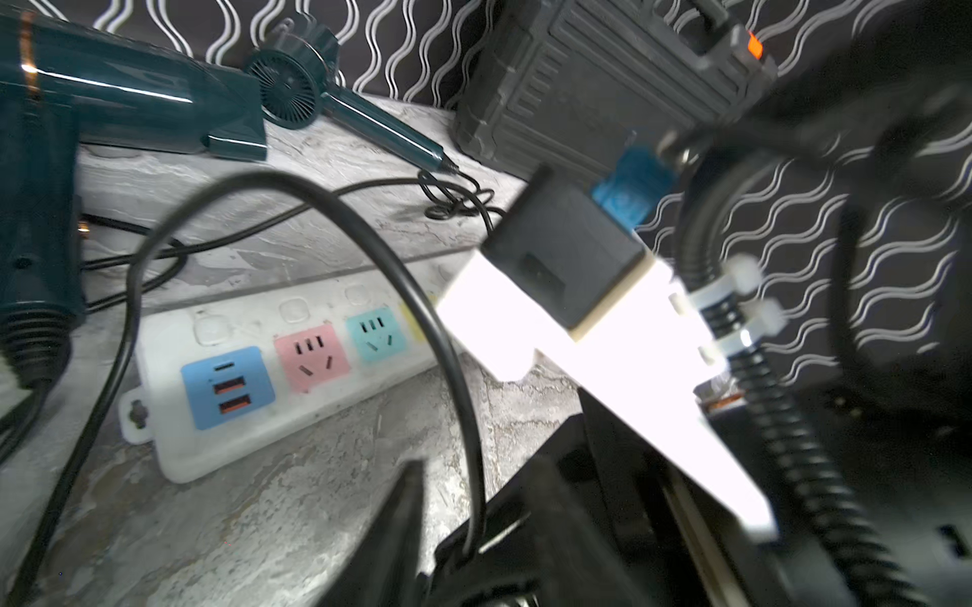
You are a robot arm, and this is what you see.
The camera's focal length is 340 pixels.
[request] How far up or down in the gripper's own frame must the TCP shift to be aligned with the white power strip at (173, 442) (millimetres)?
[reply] Down: 40 mm.
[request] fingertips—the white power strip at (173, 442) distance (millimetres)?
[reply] Around 150 mm.
